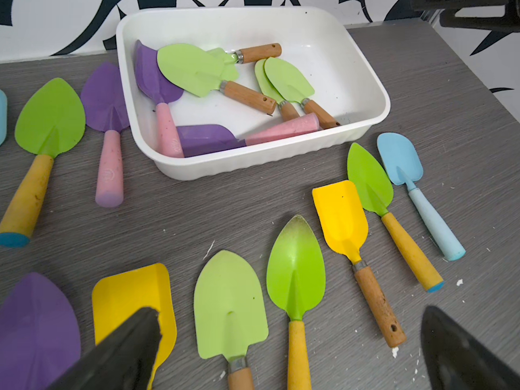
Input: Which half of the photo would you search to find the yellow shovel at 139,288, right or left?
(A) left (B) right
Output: (A) left
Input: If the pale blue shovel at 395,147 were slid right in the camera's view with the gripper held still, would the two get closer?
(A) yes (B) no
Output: (B) no
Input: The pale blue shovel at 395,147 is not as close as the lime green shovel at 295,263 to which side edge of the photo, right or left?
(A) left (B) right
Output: (A) left
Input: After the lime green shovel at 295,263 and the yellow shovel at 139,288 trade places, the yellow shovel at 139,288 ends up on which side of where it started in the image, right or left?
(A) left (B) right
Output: (B) right
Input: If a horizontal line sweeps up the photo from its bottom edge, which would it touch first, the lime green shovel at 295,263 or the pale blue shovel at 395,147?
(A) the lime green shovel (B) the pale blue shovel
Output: (A) the lime green shovel
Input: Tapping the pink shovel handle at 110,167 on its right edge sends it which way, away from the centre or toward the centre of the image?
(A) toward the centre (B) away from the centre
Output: (B) away from the centre
